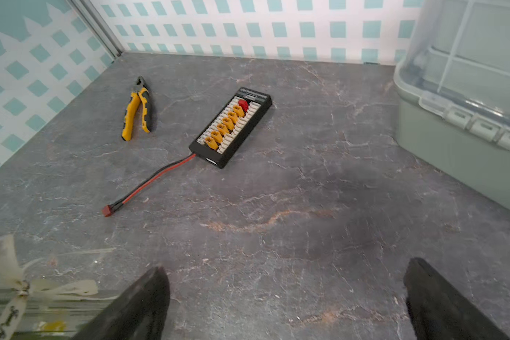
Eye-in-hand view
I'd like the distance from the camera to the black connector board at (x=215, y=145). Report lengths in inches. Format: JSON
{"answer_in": 15.2}
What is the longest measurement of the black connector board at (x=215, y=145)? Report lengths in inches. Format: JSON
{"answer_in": 5.7}
